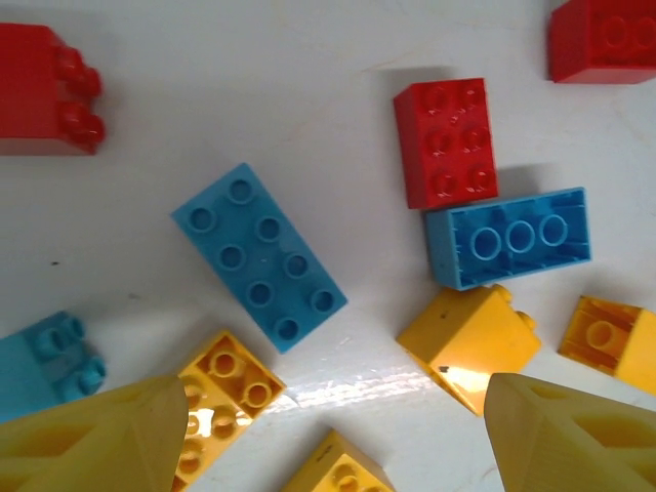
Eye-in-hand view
Q: Scanning the photo from top to bottom, which of the red lego at x=48, y=87 or the yellow cube at x=611, y=335 would you reach first?
A: the red lego
Q: Which direction should the red lego at x=48, y=87 be pushed, toward the camera or away from the camera, so it ends up the same distance from the lens as the yellow cube at x=611, y=335?
A: away from the camera
Q: Would a gripper entering from the right border of the photo reach the red lego at x=48, y=87 sooner than one entering from the left border?
A: no
Q: A crop window starts centred on the image; to bring it closer to the yellow sloped lego at x=469, y=335, should it slide right or left?
A: right
Q: When handing tools across in bottom-to-top image order, which of the red lego at x=48, y=87 or the yellow sloped lego at x=469, y=335 passes over first?
A: the yellow sloped lego
Q: If the yellow sloped lego at x=469, y=335 and the red lego at x=48, y=87 were swept rightward together in the camera's view, which of the yellow sloped lego at x=469, y=335 or the red lego at x=48, y=87 would be at the back, liable to be bumped from behind?
A: the red lego
